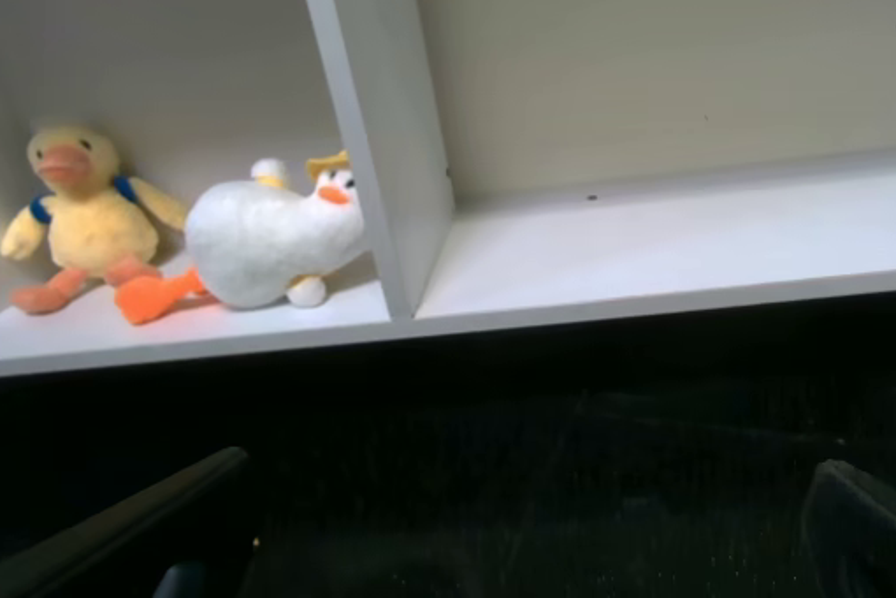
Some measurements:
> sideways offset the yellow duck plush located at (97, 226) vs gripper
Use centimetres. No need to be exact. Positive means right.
-31
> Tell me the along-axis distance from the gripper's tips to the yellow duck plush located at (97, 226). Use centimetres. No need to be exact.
29
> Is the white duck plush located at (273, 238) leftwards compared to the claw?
Yep.
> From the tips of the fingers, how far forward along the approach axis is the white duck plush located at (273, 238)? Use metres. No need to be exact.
0.23
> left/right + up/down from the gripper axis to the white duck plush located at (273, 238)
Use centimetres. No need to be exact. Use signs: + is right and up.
[-15, -6]
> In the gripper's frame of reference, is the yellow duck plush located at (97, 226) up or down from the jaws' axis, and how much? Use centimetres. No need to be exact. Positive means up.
-8
